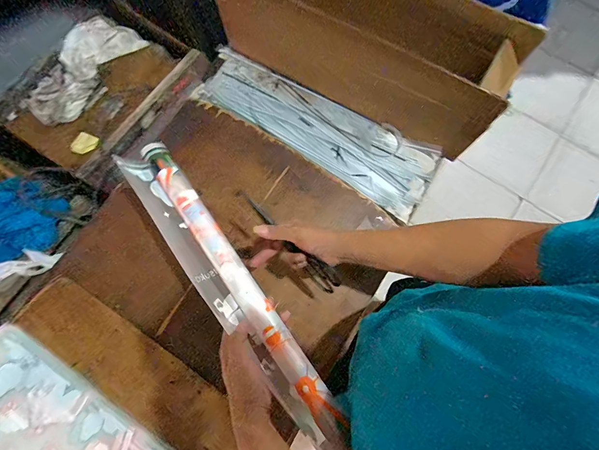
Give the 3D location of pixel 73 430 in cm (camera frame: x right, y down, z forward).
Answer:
(-41.5, 37.7, 58.3)

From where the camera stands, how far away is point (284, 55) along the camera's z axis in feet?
2.47

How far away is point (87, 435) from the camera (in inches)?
23.02

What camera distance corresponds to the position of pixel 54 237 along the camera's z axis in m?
0.91

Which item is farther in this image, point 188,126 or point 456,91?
point 188,126

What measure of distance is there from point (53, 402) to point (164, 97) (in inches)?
29.52

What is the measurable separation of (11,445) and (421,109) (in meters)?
1.00

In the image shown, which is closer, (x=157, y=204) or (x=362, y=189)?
(x=157, y=204)

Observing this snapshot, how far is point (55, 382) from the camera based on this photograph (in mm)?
609

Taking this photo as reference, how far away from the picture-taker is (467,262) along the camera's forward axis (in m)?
0.40

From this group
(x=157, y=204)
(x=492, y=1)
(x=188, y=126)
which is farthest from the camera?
(x=492, y=1)

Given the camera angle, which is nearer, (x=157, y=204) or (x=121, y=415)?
(x=157, y=204)

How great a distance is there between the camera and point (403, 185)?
721mm

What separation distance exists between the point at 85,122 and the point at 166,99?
0.27 m

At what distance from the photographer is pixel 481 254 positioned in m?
0.39

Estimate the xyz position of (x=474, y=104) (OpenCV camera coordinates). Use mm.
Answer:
(306, -211, 558)

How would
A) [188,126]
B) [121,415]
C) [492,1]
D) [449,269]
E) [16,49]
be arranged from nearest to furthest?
[449,269]
[121,415]
[188,126]
[16,49]
[492,1]

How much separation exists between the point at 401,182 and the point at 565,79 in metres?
1.52

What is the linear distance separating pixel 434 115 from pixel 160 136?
1.978ft

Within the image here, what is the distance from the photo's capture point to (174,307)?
2.137 ft

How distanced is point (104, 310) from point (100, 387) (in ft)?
0.48

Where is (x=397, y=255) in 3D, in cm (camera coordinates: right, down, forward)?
(13.9, 4.3, 45.1)

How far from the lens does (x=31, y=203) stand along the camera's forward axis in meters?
0.89
